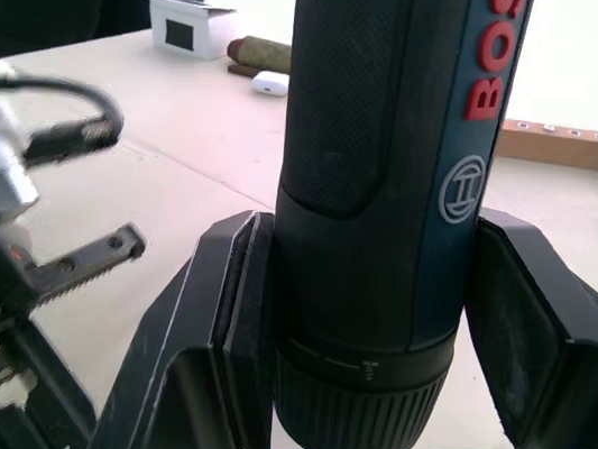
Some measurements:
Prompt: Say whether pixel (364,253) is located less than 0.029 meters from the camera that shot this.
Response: no

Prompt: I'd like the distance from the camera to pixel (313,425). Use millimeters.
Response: 88

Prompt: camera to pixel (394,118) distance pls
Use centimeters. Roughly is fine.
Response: 6

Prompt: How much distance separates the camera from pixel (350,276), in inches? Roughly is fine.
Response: 3

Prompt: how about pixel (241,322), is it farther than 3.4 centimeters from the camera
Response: yes

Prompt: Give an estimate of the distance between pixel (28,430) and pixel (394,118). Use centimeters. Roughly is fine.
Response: 14

